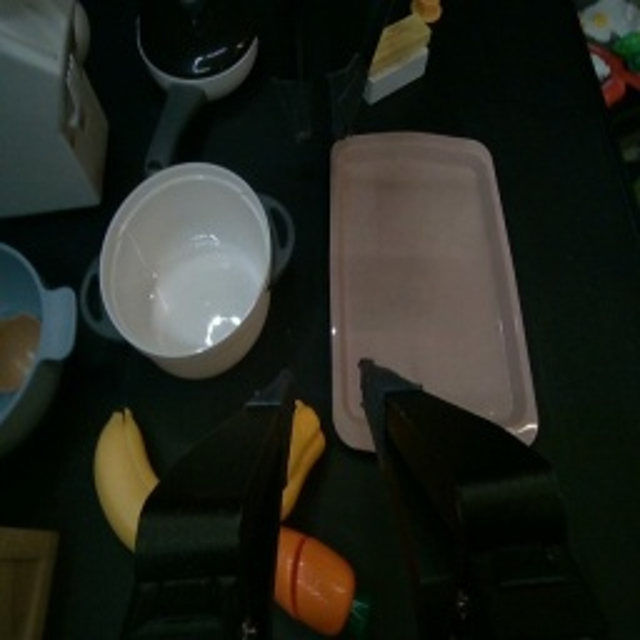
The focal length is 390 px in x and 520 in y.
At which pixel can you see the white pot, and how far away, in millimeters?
(186, 268), 329 millimeters

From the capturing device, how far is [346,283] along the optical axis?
32.9 cm

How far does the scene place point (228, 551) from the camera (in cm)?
6.9

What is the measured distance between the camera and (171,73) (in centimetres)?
37.4

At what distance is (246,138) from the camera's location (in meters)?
0.379

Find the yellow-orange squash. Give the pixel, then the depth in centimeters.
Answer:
(301, 453), 25.1 centimeters

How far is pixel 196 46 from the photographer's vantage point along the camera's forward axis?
1.277ft

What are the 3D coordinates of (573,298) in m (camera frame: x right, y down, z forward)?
(0.217, -0.016, 0.334)

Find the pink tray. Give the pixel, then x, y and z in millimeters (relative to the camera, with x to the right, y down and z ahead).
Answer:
[431, 273], at (94, -32, 335)

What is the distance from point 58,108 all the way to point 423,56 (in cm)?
32.7

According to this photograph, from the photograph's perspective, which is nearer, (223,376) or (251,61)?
(223,376)

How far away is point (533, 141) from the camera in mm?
388

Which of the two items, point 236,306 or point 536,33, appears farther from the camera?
point 536,33

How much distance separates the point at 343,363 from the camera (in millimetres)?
307

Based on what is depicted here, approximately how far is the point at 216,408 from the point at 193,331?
2.01 inches

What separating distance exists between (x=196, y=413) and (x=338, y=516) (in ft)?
0.390

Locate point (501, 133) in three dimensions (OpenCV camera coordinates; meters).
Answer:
(0.180, -0.143, 0.389)

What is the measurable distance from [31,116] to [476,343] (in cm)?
36.1

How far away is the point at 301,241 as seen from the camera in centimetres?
34.4
